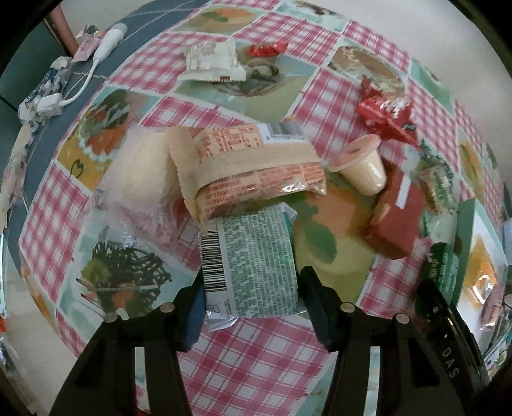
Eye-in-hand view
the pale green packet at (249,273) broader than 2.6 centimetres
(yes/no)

yes

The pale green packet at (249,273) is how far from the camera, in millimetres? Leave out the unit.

99

